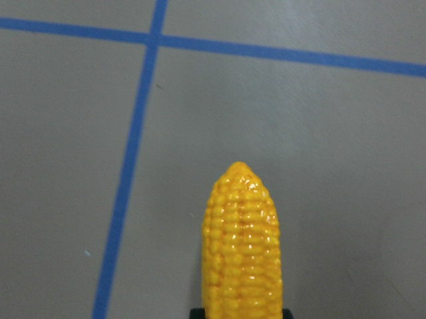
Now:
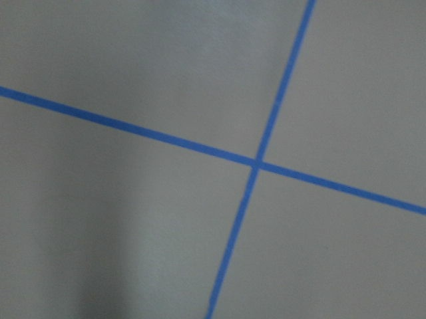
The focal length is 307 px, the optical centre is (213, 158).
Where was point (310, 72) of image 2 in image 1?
out of view
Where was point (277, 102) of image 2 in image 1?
out of view
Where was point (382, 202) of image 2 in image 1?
out of view
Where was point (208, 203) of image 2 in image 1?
out of view
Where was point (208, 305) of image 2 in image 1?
out of view
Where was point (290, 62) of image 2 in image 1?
out of view
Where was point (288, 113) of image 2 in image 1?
out of view
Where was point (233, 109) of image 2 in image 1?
out of view
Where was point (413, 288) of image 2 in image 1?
out of view
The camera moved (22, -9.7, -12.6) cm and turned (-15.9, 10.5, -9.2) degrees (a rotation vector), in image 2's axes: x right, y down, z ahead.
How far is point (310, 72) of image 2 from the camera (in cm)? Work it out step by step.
In image 1: out of view, so can't triangulate
Depth ≈ 37.5 cm
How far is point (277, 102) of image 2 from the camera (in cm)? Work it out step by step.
In image 1: out of view, so can't triangulate
Depth ≈ 37.2 cm
